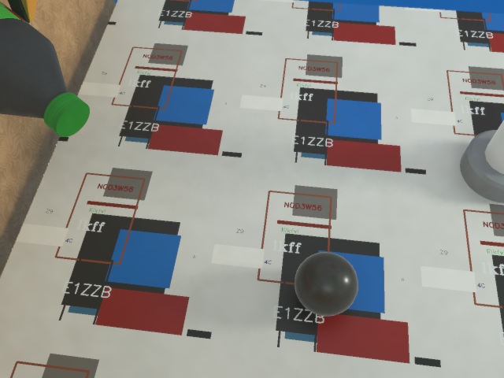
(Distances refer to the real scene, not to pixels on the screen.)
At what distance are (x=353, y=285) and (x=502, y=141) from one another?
0.813 ft

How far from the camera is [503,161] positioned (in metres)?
0.57

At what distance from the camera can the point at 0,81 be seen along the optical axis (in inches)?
13.29

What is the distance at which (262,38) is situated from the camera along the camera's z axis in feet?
2.53

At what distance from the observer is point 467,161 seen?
0.61m

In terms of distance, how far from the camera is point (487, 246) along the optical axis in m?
0.57

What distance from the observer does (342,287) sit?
48.7 cm

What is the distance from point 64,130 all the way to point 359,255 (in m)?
0.36

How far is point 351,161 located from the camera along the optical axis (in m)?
0.64

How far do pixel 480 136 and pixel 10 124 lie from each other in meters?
0.58

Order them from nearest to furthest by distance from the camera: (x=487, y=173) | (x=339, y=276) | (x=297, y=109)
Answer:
(x=339, y=276), (x=487, y=173), (x=297, y=109)

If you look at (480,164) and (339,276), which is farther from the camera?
(480,164)

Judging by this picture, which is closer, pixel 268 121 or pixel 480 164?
pixel 480 164

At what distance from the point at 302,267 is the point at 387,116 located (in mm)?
287

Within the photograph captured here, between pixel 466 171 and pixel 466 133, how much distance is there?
0.08 metres

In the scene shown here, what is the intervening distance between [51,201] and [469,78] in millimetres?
609

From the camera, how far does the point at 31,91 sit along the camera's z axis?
342 mm

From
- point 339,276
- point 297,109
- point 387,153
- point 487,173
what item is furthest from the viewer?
point 297,109

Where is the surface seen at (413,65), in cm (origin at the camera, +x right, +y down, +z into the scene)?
(24.2, -18.5, 73.4)

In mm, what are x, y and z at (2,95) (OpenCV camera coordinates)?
(-175, -65, 343)

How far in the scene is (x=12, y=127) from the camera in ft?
1.99

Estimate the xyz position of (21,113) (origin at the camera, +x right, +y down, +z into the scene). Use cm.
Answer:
(-16.8, -5.5, 35.6)

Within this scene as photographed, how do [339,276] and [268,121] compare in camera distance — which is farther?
[268,121]
